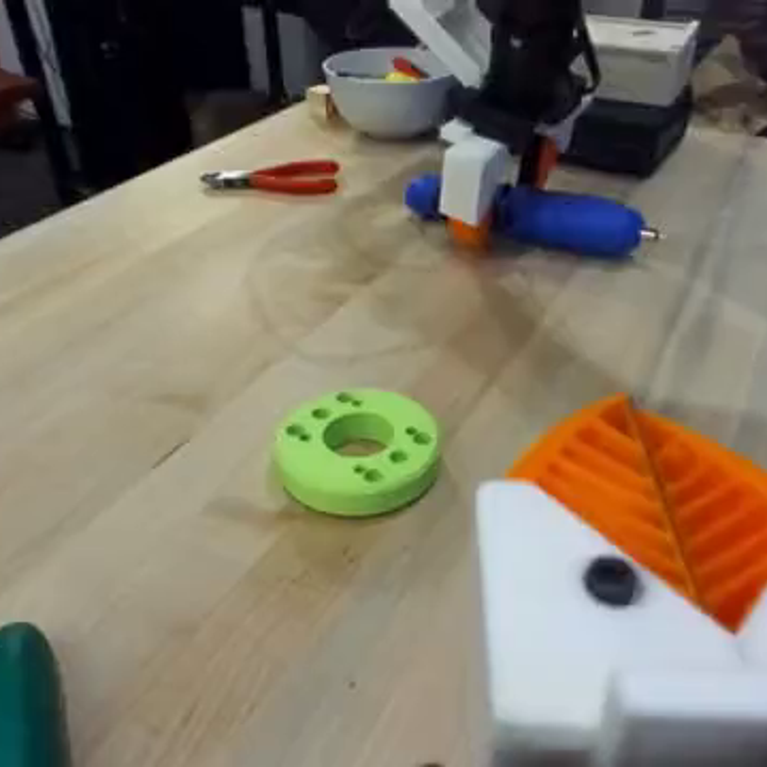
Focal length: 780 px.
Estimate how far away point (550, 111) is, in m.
0.58
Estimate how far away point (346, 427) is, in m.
0.43
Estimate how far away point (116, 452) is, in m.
0.44
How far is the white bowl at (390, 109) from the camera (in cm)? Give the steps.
Actual size ≈ 12.6 cm
Opposite edges: (331, 92), (448, 92)
Size in pixels = 448 - 331 = 117 px
Distance = focal length · actual size / size in pixels = 780 · 12.6 / 117 = 84.0 cm
